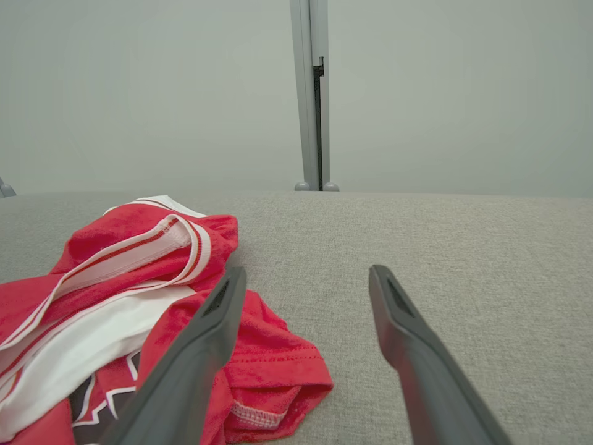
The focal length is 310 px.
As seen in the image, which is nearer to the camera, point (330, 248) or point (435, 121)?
point (330, 248)

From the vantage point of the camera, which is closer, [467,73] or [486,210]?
[486,210]

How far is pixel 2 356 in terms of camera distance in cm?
15.4

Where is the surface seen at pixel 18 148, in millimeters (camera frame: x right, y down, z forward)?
(-801, -213, 879)

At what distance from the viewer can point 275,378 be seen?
144mm

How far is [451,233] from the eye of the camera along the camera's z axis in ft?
0.959

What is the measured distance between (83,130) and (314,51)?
0.624m

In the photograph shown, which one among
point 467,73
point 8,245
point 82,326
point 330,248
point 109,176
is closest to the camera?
point 82,326

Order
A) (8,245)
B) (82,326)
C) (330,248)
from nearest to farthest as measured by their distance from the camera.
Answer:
1. (82,326)
2. (330,248)
3. (8,245)

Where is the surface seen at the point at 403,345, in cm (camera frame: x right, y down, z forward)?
(2.7, 3.1, 7.4)

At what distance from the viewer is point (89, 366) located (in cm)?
15.4

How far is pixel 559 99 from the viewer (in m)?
0.568

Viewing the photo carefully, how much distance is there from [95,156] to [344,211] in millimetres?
792

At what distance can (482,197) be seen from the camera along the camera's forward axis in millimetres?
378

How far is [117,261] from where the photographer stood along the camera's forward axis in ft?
0.673

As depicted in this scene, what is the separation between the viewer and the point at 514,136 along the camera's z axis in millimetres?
614

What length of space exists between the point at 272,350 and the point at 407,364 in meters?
0.100

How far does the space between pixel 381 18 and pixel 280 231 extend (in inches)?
19.45

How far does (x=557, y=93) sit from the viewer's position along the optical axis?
0.564 m

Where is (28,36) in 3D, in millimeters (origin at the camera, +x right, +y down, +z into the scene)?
(-621, -432, 714)

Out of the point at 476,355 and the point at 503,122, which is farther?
the point at 503,122

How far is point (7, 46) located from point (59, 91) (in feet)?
0.495

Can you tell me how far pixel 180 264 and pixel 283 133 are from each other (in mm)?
549
